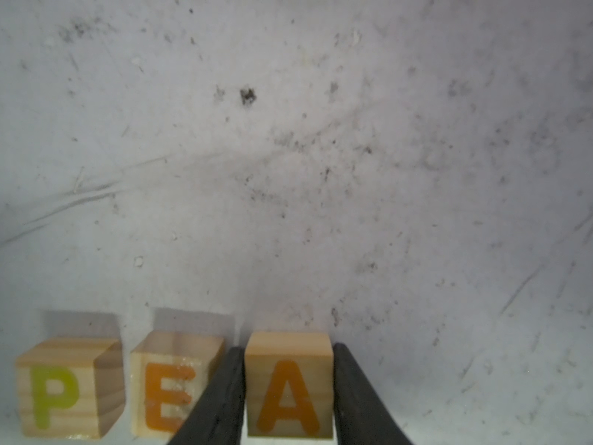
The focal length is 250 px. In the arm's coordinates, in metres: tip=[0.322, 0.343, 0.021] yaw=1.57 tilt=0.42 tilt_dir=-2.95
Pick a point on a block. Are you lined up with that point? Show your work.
Block: at (287, 359)
Spot straight below the gripper: (286, 359)
Offset right in the picture ≈ 0.002 m
Offset up in the picture ≈ 0.005 m
Picture right, in the arm's axes = (cos(yaw), sin(yaw)) = (cos(1.57), sin(1.57)) = (0.001, 1.000)
Picture up, in the arm's axes = (-sin(yaw), cos(yaw)) = (-1.000, 0.001)
Move = offset right · picture right + offset up · picture up = 0.002 · (0.001, 1.000) + 0.005 · (-1.000, 0.001) = (-0.005, 0.002) m
Goal = tip + move = (0.322, 0.343) + (-0.005, 0.002) = (0.317, 0.345) m
Length of the move = √((-0.005)² + 0.002²) = 0.005 m
Lined up (within 0.02 m)? 0.005 < 0.02, so yes
